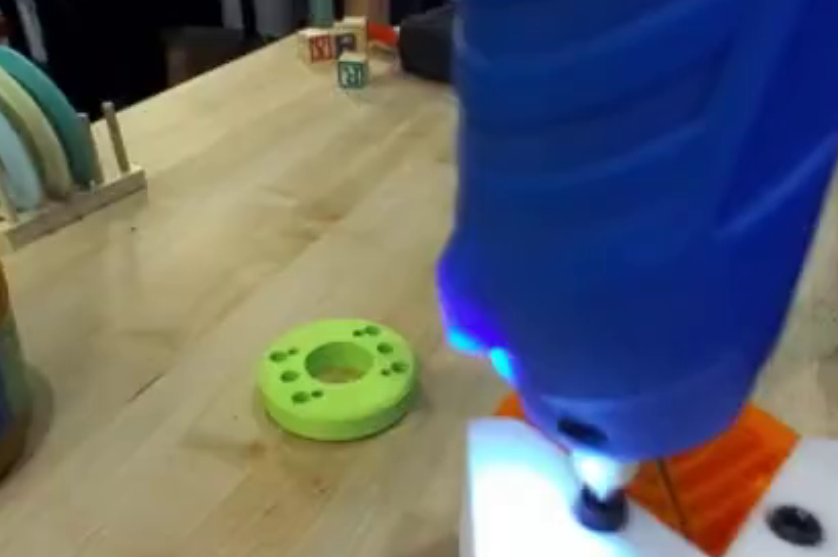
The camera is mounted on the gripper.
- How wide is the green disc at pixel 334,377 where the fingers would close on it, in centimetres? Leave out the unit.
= 8.4
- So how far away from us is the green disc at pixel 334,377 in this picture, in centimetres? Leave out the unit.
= 42.9
